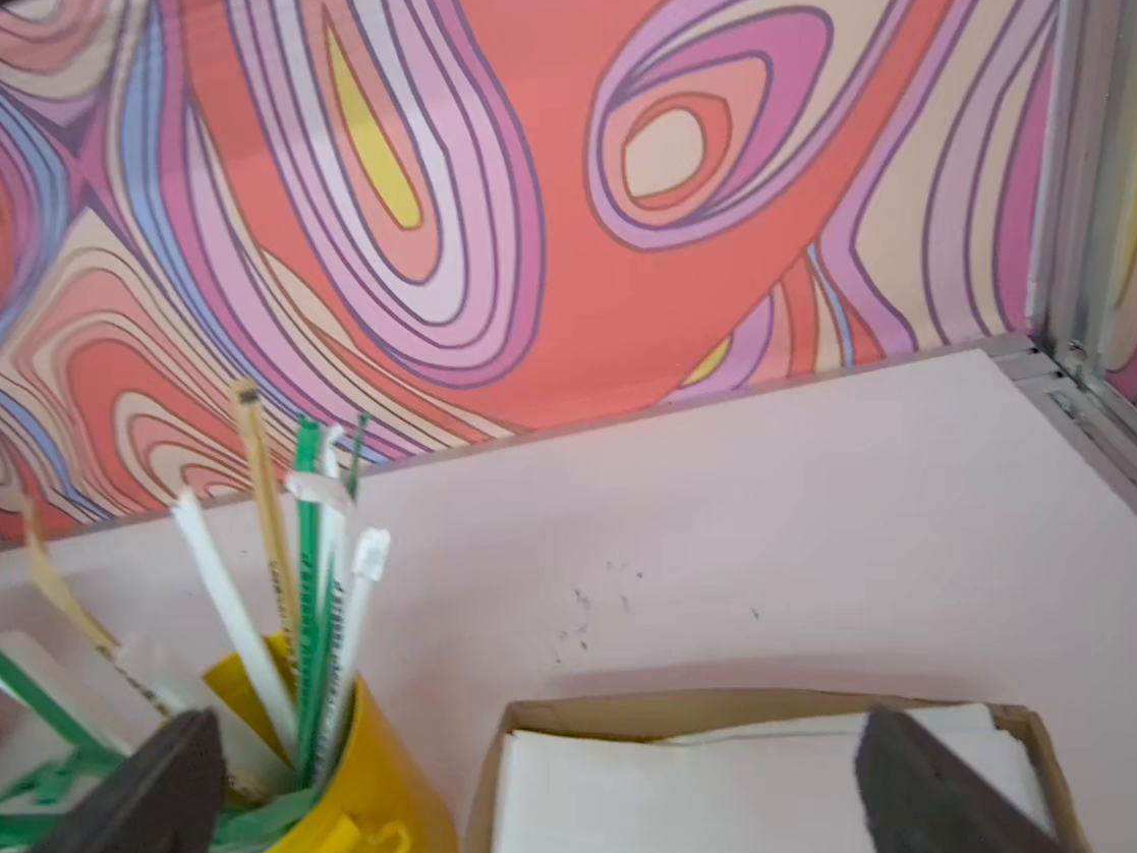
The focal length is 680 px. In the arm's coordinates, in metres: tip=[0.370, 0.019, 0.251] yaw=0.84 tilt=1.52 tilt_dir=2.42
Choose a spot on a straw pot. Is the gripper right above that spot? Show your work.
Straw pot: pixel (335, 830)
Spot straight below the gripper: below the image
Offset right in the image ≈ -0.110 m
Offset up in the image ≈ 0.078 m
Image right, in the arm's axes = (cos(yaw), sin(yaw)) = (cos(0.84), sin(0.84)) = (0.667, 0.745)
Image up, in the arm's axes = (-sin(yaw), cos(yaw)) = (-0.745, 0.667)
Move = offset right × image right + offset up × image up = -0.110 × (0.667, 0.745) + 0.078 × (-0.745, 0.667) = (-0.131, -0.030) m
Target = tip + move = (0.370, 0.019) + (-0.131, -0.030) = (0.239, -0.011) m
Distance to move = √((-0.131)² + (-0.030)²) = 0.134 m
Lined up (within 0.02 m)? 0.134 ≥ 0.02, so no
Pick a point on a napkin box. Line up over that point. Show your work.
Napkin box: pixel (703, 830)
Spot straight below the gripper: below the image
Offset right in the image ≈ 0.016 m
Offset up in the image ≈ 0.091 m
Image right, in the arm's axes = (cos(yaw), sin(yaw)) = (cos(0.84), sin(0.84)) = (0.667, 0.745)
Image up, in the arm's axes = (-sin(yaw), cos(yaw)) = (-0.745, 0.667)
Move = offset right × image right + offset up × image up = 0.016 × (0.667, 0.745) + 0.091 × (-0.745, 0.667) = (-0.057, 0.073) m
Target = tip + move = (0.370, 0.019) + (-0.057, 0.073) = (0.313, 0.092) m
Distance to move = √((-0.057)² + 0.073²) = 0.093 m
Lined up before the move (within 0.02 m)? 0.093 ≥ 0.02, so no
